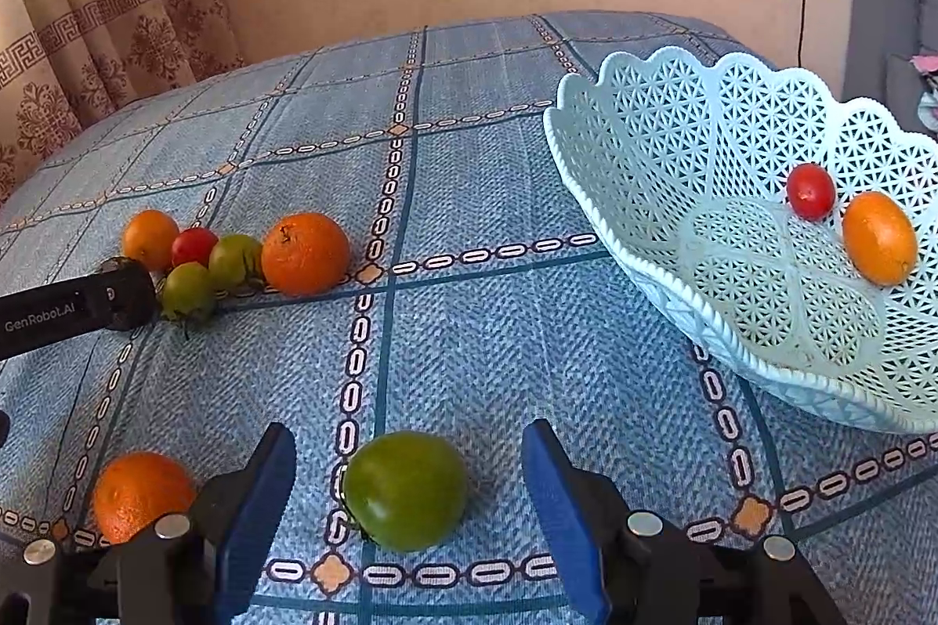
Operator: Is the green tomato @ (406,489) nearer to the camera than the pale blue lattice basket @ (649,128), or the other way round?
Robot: When the pale blue lattice basket @ (649,128) and the green tomato @ (406,489) are compared by distance to the camera, the closer is the green tomato.
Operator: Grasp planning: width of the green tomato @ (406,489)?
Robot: The green tomato @ (406,489) measures 35 mm across.
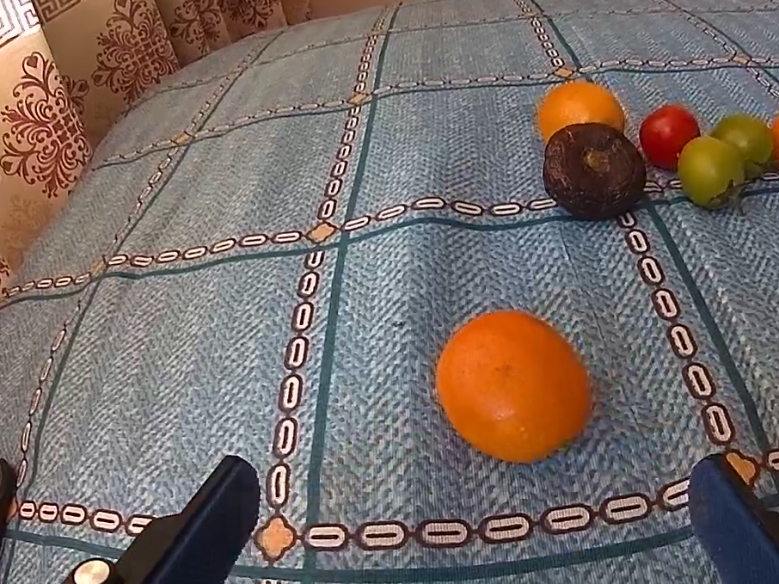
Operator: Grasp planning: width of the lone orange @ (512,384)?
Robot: The lone orange @ (512,384) measures 37 mm across.
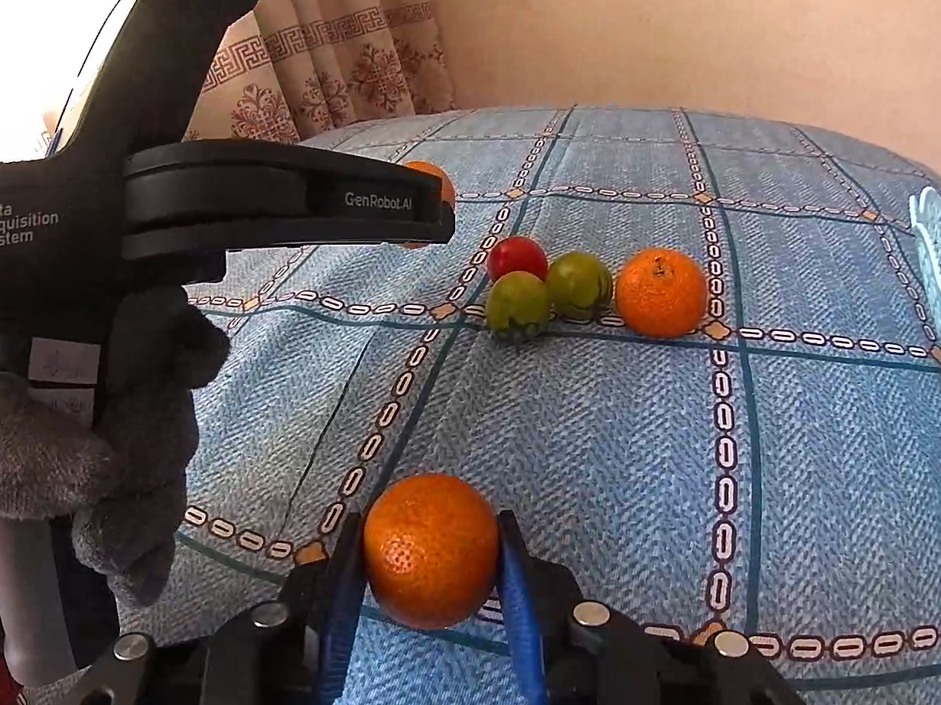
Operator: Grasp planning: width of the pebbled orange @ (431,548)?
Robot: The pebbled orange @ (431,548) measures 32 mm across.
